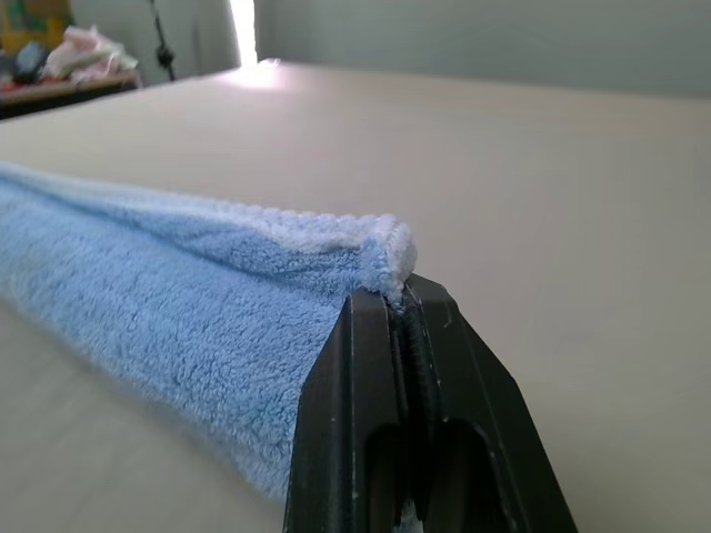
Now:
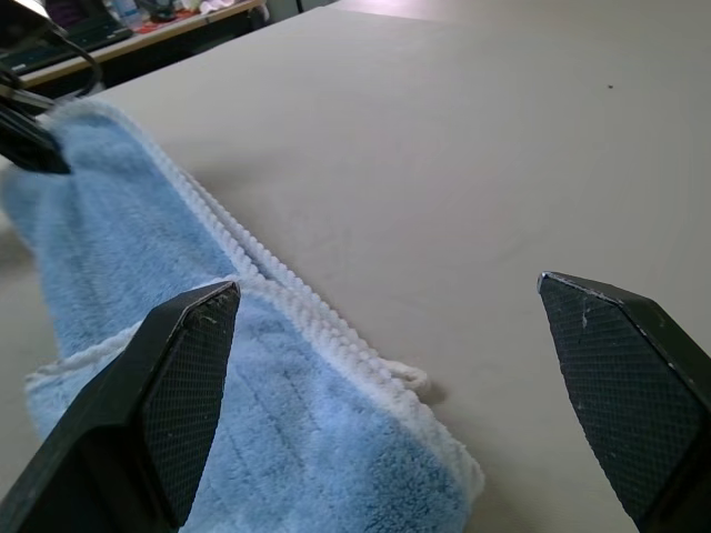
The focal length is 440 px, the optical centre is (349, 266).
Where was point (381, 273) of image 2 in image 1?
hidden
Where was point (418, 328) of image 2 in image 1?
hidden
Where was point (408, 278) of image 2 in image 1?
hidden
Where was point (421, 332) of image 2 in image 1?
hidden
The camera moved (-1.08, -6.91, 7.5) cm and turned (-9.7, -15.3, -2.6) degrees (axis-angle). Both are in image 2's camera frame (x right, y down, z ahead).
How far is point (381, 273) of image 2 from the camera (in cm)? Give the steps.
Same point in image 1: hidden, so can't triangulate
Depth: about 21.4 cm
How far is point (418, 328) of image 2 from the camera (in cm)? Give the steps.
Same point in image 1: hidden, so can't triangulate
Depth: about 18.4 cm
